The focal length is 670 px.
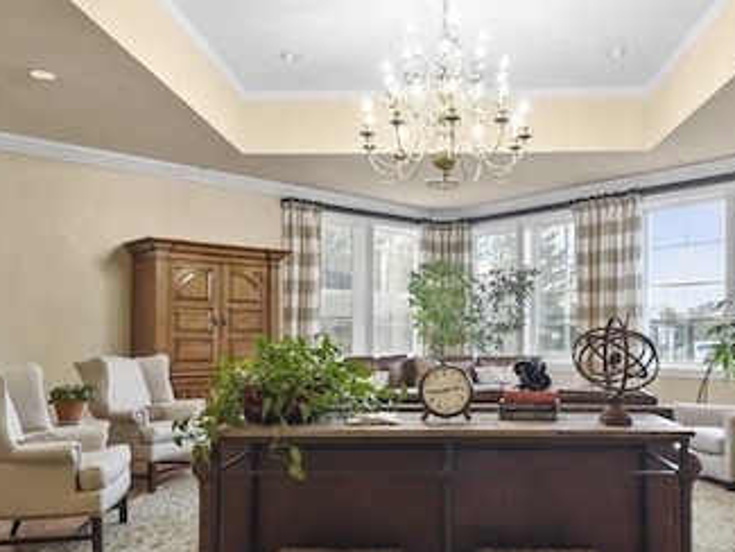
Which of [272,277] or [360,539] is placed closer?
[360,539]

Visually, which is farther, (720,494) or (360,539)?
(720,494)

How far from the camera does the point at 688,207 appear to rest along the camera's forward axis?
6.81 m

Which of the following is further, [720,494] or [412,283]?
[412,283]

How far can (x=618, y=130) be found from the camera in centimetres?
593

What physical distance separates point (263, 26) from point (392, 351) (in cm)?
488

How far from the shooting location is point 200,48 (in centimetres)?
534

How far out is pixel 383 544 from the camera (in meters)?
2.96

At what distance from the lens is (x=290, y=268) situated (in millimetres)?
7861

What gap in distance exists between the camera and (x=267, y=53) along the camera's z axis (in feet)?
17.7

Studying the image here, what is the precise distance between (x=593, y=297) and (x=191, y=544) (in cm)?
521

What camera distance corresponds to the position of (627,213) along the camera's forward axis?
7156mm

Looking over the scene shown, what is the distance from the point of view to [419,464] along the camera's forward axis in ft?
9.64

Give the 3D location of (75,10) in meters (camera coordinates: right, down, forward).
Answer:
(-1.47, -1.36, 3.71)

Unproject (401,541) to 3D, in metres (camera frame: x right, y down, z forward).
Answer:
(0.16, 1.19, 2.96)

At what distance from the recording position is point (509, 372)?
696 cm

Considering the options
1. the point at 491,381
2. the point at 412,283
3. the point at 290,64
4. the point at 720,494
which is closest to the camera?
the point at 720,494

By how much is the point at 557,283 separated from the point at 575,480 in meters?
5.54

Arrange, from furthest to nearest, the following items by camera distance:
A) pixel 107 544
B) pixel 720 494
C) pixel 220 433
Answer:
pixel 720 494
pixel 107 544
pixel 220 433

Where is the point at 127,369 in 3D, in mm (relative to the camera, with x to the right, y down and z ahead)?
(-1888, 766, 5613)

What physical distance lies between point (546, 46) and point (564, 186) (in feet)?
9.20

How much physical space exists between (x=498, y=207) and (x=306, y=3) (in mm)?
4689

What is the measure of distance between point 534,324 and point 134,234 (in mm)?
4760
